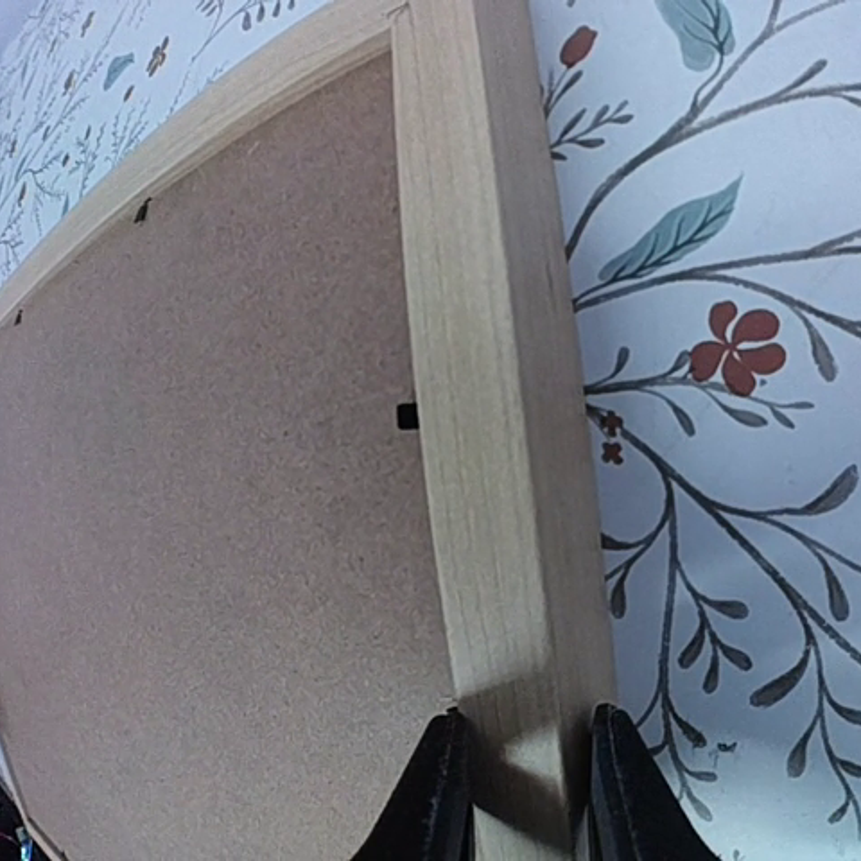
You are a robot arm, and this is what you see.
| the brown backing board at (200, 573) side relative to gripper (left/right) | left |
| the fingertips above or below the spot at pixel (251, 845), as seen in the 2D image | above |
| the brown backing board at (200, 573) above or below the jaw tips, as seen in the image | above |
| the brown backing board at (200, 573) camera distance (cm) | 15.1 |
